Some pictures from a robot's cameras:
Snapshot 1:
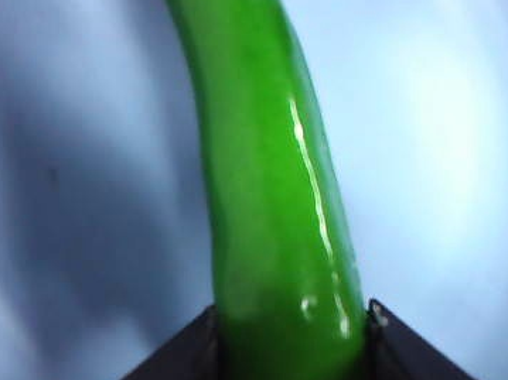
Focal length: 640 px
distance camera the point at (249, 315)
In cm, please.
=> 11.7 centimeters
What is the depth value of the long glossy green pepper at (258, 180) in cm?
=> 12.6 centimeters
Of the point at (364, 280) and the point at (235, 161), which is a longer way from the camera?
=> the point at (364, 280)
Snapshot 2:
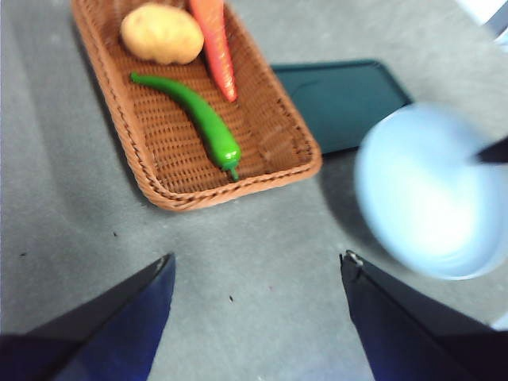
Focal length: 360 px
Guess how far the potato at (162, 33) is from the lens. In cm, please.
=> 40.0 centimeters
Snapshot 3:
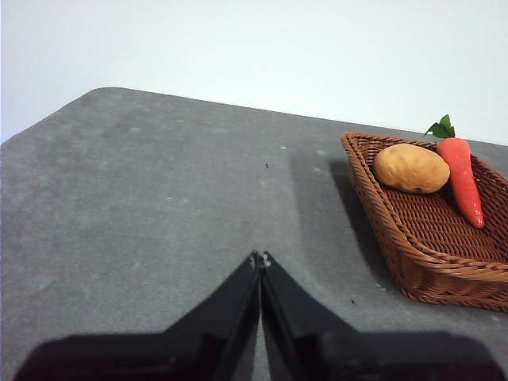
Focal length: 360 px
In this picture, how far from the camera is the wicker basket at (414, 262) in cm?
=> 28.1 centimeters
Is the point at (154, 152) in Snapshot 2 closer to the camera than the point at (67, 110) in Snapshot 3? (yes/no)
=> yes
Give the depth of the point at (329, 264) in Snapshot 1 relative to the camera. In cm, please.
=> 11.9 centimeters
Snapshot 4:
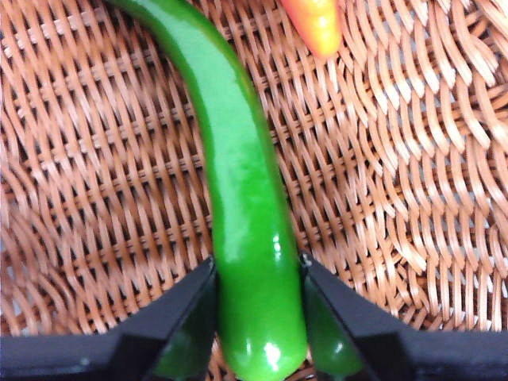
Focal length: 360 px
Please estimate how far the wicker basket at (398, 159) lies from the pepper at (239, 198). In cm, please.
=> 6.8 centimeters
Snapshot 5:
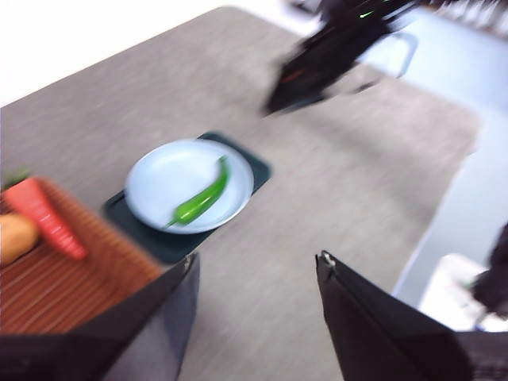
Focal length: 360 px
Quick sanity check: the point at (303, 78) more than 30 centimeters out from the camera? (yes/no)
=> yes
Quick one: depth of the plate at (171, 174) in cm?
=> 64.1 centimeters
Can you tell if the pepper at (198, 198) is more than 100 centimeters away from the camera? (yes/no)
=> no
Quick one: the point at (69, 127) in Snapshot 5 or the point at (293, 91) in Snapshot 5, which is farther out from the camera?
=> the point at (69, 127) in Snapshot 5
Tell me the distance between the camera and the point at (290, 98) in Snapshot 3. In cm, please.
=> 74.3 centimeters
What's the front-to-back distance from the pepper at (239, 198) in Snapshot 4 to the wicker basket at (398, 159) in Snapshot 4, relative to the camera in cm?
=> 2.6 centimeters
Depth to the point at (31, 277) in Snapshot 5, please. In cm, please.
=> 48.7 centimeters
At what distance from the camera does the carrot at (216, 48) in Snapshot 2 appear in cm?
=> 43.6 centimeters
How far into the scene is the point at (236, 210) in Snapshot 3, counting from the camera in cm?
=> 40.4 centimeters
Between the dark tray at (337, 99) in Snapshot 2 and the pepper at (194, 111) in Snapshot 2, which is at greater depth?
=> the dark tray
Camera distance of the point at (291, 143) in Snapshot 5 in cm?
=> 72.7 centimeters
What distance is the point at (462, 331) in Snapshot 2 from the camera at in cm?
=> 7.6 centimeters
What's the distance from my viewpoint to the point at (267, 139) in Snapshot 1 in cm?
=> 12.9 centimeters
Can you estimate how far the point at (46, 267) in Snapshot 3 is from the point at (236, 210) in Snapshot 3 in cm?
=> 18.9 centimeters
